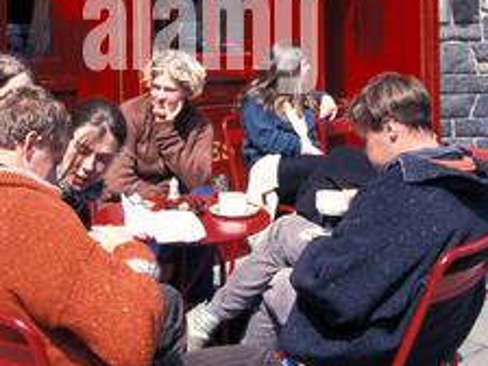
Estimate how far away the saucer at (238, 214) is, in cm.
354.9
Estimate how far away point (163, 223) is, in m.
3.186
